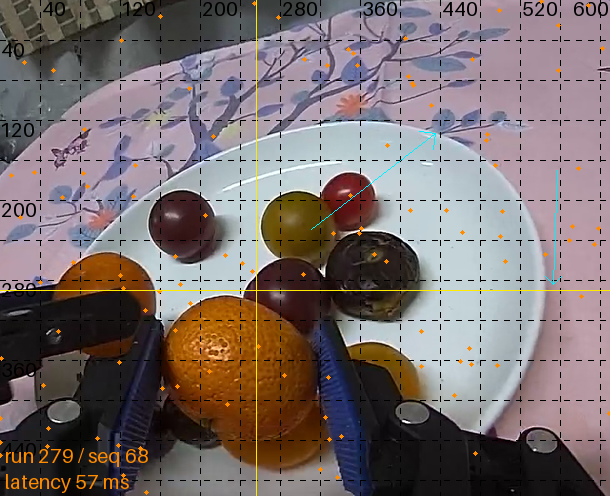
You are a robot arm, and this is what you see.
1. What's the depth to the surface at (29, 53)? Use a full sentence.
The distance from the camera to the surface at (29, 53) comes out to 101.2 cm.
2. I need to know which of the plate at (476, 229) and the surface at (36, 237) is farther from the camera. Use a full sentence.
Looking at the plate at (476, 229) and the surface at (36, 237), the one further back is the surface at (36, 237).
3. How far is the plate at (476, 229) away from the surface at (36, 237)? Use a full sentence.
The Euclidean distance from the plate at (476, 229) to the surface at (36, 237) measures 36.5 cm.
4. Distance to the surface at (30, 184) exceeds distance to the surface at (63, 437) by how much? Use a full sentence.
Relative to the surface at (63, 437), the surface at (30, 184) is further back by 37.9 cm.
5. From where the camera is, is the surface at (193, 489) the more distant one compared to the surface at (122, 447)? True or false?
true
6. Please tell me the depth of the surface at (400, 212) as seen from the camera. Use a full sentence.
Measured from the camera, the surface at (400, 212) is 24.2 cm away.
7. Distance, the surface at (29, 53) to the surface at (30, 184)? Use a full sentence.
The distance separating the surface at (29, 53) and the surface at (30, 184) is roughly 87.1 cm.
